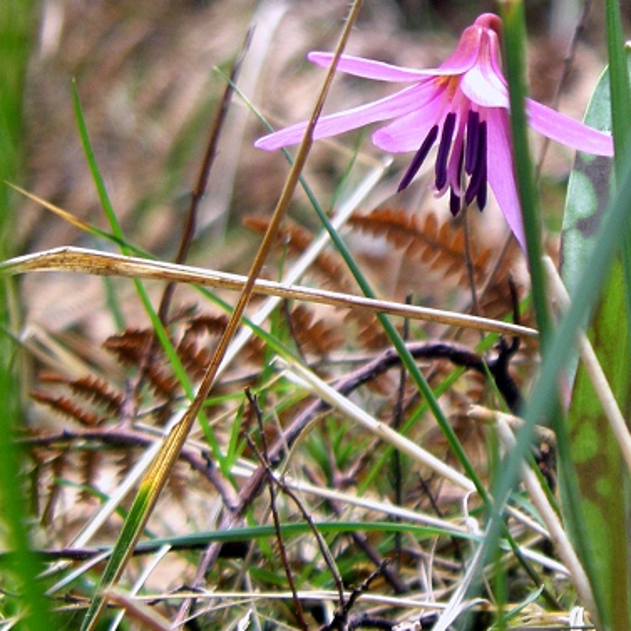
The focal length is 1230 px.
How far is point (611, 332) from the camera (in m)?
0.162
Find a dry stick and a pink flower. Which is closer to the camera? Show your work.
Dry stick: at (278, 211), depth: about 16.8 cm
Pink flower: at (451, 121), depth: about 19.1 cm
Compare the depths: 16.8 < 19.1
Closer to the camera: dry stick
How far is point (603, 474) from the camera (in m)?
0.159
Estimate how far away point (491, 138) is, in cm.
18.5
